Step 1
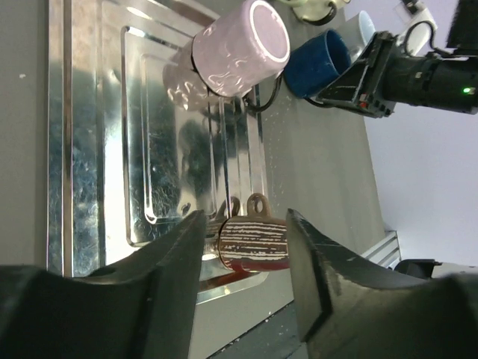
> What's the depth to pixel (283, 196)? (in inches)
The camera is 17.5 in from pixel (283, 196).
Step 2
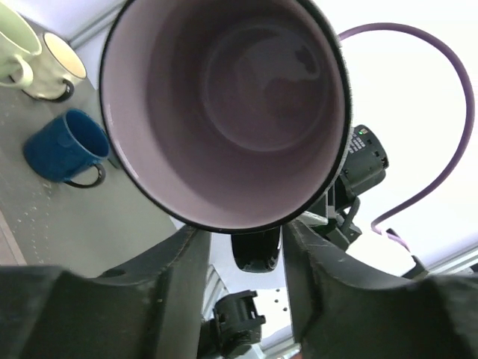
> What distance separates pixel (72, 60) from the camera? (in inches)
About 20.8 in.
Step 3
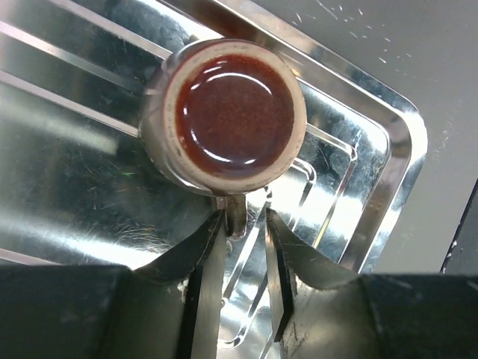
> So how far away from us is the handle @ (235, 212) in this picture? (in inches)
Depth: 5.5 in.
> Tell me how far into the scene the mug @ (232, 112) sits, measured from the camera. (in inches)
3.6 in or so.
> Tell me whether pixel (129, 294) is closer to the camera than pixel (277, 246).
Yes.
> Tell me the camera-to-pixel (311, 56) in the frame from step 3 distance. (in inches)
It's 6.4 in away.
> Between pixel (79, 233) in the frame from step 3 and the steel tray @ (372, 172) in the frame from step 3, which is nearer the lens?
Pixel (79, 233) in the frame from step 3 is in front.
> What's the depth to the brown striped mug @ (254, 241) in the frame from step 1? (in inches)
It's 12.2 in away.
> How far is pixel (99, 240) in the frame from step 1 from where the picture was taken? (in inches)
9.7 in, roughly.
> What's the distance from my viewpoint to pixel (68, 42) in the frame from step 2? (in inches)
It's about 31.4 in away.
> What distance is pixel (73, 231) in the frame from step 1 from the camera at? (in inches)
Approximately 9.1 in.
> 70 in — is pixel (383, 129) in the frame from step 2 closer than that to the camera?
Yes.
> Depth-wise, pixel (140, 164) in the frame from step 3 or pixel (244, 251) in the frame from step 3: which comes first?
Pixel (140, 164) in the frame from step 3 is the nearer one.
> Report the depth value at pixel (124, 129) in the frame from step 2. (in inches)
Looks like 4.3 in.
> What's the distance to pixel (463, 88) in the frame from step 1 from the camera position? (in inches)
12.5 in, roughly.
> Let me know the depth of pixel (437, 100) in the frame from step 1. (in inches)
It's about 13.4 in away.
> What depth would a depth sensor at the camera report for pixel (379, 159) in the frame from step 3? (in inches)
I'd estimate 7.7 in.
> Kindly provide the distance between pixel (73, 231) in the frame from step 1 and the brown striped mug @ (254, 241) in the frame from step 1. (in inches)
Estimated: 6.6 in.
